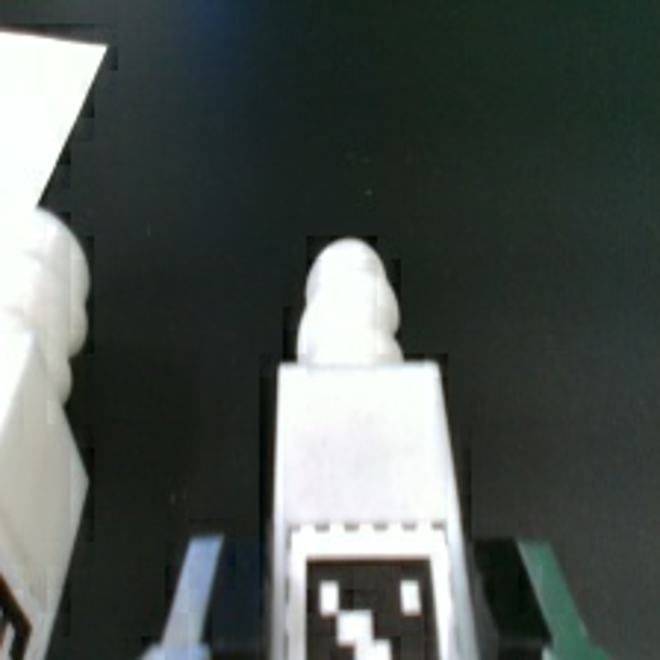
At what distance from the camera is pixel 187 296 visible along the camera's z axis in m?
0.127

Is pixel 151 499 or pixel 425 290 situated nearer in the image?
pixel 151 499

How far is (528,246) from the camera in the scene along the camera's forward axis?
14.2 centimetres

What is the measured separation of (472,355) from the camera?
0.407ft

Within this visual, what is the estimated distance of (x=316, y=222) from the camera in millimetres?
142

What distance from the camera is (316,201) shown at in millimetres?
146

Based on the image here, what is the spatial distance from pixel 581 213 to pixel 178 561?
5.21 inches

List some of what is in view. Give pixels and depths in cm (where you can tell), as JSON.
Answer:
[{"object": "white leg", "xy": [360, 413]}, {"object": "black worktop", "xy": [472, 178], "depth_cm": 15.4}]

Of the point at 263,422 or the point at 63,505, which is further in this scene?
the point at 263,422

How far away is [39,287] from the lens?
3.74 inches

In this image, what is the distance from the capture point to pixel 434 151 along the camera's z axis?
0.159 metres

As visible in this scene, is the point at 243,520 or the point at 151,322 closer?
the point at 243,520

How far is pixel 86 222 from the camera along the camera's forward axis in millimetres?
137

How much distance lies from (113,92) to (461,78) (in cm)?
12.7

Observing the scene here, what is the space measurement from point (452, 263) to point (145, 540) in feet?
0.300

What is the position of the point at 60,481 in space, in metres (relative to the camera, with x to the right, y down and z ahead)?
(-0.053, 0.017, 0.090)

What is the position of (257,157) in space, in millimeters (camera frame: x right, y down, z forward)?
(-25, -31, 153)

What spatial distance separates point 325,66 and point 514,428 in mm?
105
